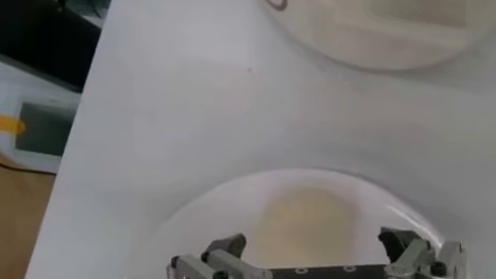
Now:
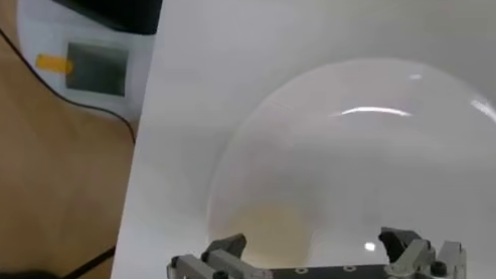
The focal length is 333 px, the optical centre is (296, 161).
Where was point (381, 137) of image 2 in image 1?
[311, 247]
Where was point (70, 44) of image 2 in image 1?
[25, 104]
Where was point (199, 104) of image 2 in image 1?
[112, 206]
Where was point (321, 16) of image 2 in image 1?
[251, 112]
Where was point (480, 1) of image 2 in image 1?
[417, 99]
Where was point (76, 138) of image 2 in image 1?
[28, 197]
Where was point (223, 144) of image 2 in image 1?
[135, 252]
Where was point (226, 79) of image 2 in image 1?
[144, 178]
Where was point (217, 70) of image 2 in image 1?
[135, 168]
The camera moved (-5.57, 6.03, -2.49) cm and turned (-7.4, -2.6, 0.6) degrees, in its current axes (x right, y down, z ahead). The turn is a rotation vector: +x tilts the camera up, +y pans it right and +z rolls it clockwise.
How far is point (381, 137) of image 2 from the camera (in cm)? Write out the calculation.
Same point in image 1: (311, 247)
Lens distortion: small
With the camera's turn undone = (311, 247) rotated by (7.4, 2.6, -0.6) degrees = (326, 202)
Parallax in y = 202 - 137 = 65 px
Pixels from centre = 202 - 161 = 41 px
Depth = (focal length * move down - pixels from centre * move ahead) / parallax = (333 * 6.03 - 41 * (-2.49)) / 65 = (2007.99 - (-102.09)) / 65 = 2110.08 / 65 = 32.5 cm
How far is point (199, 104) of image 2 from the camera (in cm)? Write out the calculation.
Same point in image 1: (112, 206)
Lens distortion: small
With the camera's turn undone = (112, 206) rotated by (7.4, 2.6, -0.6) degrees = (133, 164)
Parallax in x = 133 - 199 = -66 px
Pixels from centre = 133 - 296 = -163 px
Depth = (focal length * move right - pixels from centre * move ahead) / parallax = (333 * (-5.57) - (-163) * (-2.49)) / (-66) = (-1854.81 - 405.87) / (-66) = -2260.68 / (-66) = 34.3 cm
